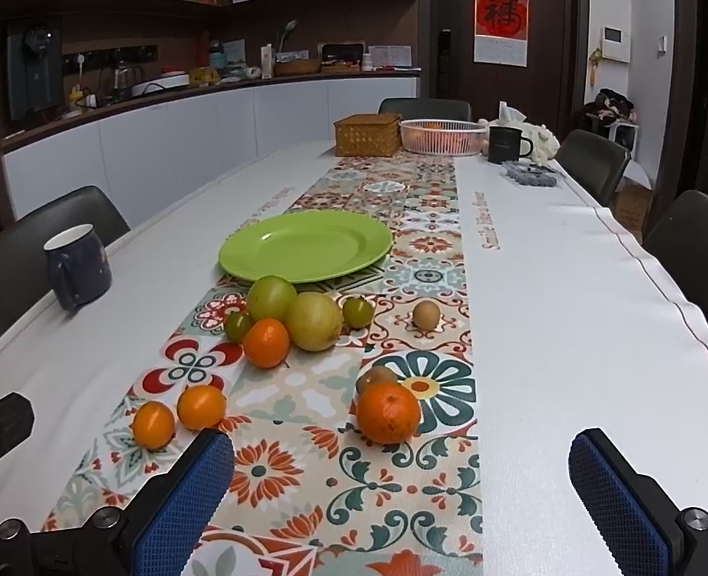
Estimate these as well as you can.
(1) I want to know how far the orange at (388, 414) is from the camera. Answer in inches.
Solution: 9.5 in
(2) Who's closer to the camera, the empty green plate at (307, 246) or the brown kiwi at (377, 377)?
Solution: the brown kiwi
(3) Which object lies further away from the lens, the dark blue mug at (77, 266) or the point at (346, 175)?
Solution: the point at (346, 175)
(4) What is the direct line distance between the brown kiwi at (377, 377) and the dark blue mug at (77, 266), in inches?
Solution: 16.0 in
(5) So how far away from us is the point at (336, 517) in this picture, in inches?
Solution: 8.3 in
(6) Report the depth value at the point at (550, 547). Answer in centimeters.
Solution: 17.5 cm
